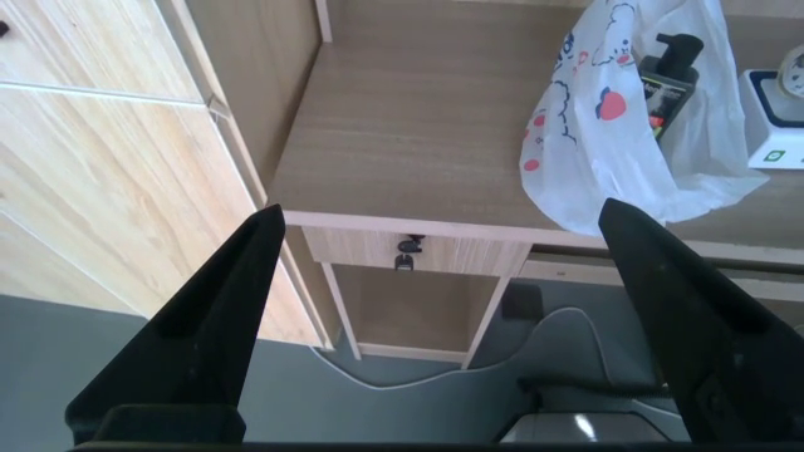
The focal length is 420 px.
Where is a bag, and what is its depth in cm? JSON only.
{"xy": [593, 158], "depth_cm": 40.0}
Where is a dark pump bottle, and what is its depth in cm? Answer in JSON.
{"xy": [668, 74], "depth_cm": 45.9}
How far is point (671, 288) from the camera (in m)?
0.097
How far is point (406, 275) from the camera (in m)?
1.099
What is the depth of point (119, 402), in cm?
7.0
